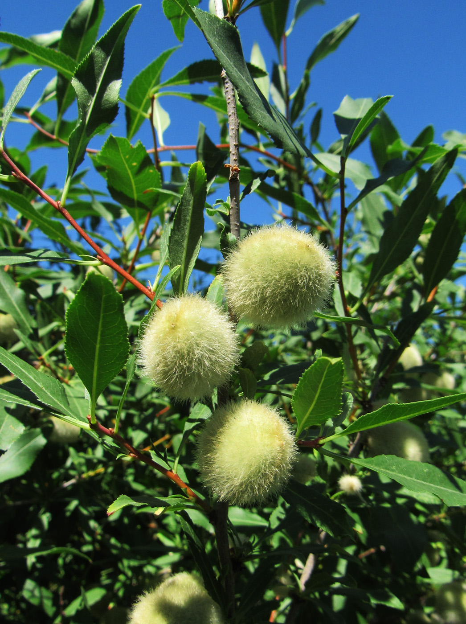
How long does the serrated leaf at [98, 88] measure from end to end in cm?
3.9 centimeters
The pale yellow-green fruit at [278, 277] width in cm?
2.2 centimeters
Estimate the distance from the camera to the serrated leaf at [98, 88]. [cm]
10.1 centimeters
